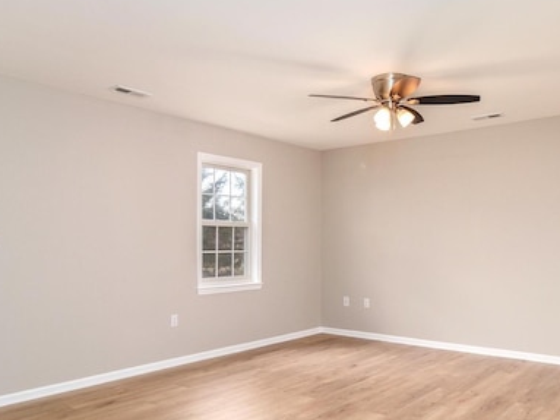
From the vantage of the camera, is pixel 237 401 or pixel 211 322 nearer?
pixel 237 401

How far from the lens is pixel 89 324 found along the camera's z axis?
439 centimetres

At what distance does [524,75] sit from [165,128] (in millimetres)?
3391

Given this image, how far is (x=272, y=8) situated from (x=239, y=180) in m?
3.21

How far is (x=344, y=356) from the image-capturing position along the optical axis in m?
5.05

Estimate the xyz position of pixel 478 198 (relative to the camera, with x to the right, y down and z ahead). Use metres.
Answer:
(2.27, -0.14, 5.09)

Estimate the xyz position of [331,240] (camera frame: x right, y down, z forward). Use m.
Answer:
(0.74, 0.44, 6.53)

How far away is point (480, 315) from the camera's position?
4.95 meters

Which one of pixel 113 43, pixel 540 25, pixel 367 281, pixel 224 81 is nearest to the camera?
pixel 540 25

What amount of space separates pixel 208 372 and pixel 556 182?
4024 millimetres

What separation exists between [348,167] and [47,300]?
385 cm

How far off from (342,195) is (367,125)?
1447 millimetres

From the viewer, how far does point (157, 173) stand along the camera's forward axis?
4.96 metres

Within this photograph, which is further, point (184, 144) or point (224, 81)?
point (184, 144)

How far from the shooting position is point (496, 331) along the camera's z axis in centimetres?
480

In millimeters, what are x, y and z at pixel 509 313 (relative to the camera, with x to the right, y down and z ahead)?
(2512, 1132, 4719)

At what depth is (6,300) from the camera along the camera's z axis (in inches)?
157

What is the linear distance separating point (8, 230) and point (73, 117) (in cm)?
109

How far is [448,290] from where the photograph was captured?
5259 millimetres

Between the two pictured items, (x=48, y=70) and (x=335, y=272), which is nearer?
(x=48, y=70)

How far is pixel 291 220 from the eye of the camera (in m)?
6.26

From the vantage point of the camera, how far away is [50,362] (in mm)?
4135

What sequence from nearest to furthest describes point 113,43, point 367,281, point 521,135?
point 113,43 < point 521,135 < point 367,281
